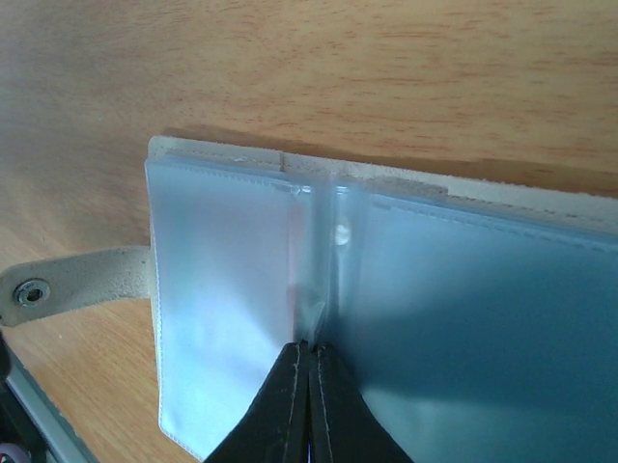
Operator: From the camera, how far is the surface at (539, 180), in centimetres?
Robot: 6.2 centimetres.
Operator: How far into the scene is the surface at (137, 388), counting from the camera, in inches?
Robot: Depth: 6.9 inches.
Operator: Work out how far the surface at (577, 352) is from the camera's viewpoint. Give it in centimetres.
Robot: 6.0 centimetres from the camera.
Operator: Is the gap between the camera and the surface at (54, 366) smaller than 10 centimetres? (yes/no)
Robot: no
